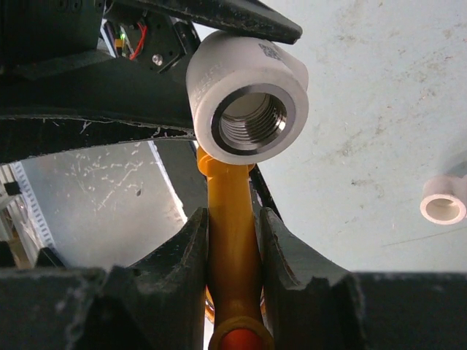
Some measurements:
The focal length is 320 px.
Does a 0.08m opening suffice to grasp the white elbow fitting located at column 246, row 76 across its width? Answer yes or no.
yes
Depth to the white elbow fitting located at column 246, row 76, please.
0.090m
